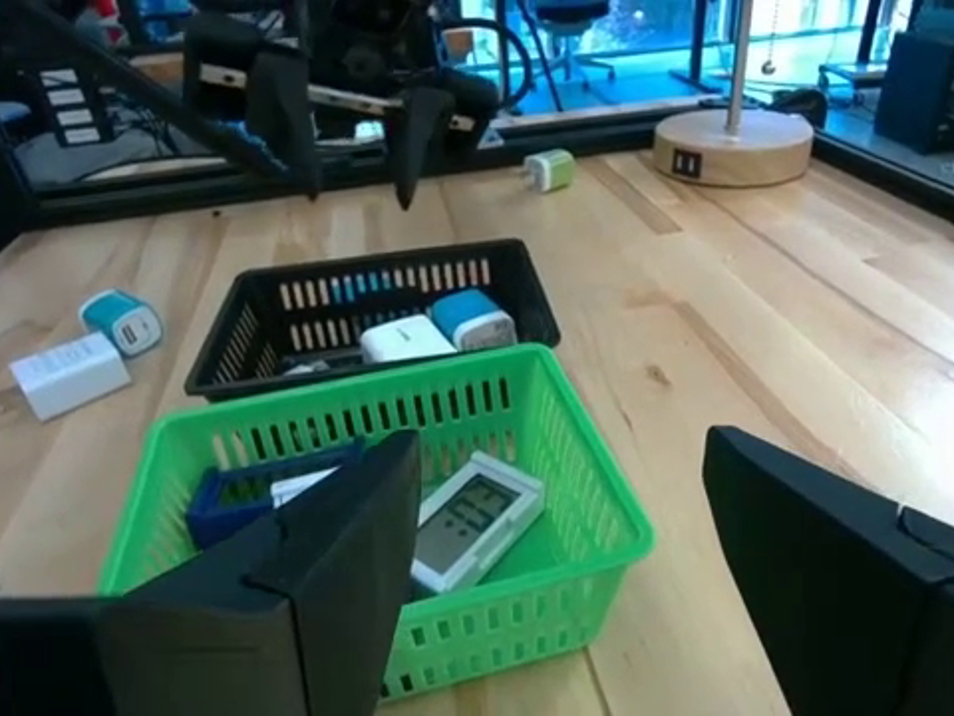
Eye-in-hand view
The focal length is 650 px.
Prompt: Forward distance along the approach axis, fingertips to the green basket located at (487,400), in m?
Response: 0.149 meters

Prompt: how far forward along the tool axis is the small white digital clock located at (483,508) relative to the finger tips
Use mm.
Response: 116 millimeters

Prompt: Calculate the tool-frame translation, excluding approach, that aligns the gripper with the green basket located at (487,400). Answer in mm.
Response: Left by 23 millimeters, then down by 57 millimeters

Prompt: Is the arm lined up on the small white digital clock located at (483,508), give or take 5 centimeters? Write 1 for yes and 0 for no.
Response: 0

